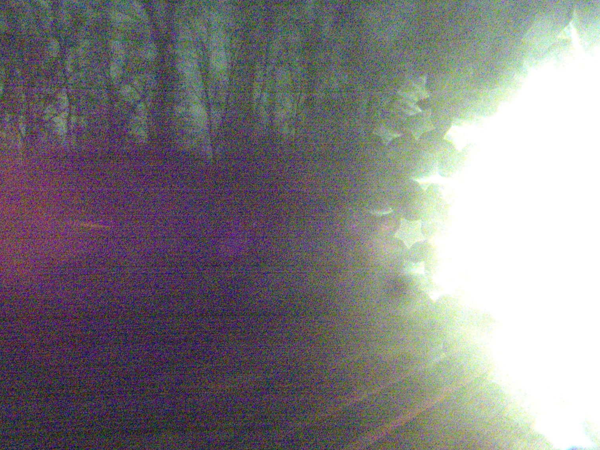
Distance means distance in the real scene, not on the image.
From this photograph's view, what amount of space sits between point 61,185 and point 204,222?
2.63 meters

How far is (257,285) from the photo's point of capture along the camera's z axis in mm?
10534

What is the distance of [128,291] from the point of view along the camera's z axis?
9639mm

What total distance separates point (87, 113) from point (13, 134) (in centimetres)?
2122

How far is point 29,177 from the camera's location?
6.10 metres

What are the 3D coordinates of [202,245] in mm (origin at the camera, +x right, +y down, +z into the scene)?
(-1807, 359, 7271)

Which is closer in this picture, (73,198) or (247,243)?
(73,198)

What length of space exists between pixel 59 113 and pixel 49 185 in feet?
3.58

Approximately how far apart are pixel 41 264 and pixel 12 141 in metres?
21.8

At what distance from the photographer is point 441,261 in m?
11.5

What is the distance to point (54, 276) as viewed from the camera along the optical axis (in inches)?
198

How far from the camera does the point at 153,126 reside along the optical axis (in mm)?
7156

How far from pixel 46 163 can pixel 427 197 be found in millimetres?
10136

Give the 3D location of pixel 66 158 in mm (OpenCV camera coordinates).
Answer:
(-4124, -1137, 6763)

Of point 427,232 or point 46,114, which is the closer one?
point 46,114

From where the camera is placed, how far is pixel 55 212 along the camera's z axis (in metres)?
6.80

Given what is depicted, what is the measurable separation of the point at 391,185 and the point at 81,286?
8805mm

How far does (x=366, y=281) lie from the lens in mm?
9200

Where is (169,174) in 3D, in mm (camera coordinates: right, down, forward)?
(-2319, -858, 6880)

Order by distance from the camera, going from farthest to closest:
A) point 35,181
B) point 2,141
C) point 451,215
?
point 2,141 > point 451,215 > point 35,181

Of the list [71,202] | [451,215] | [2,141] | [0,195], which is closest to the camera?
[71,202]

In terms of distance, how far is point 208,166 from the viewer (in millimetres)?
7381

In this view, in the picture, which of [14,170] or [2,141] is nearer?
[14,170]
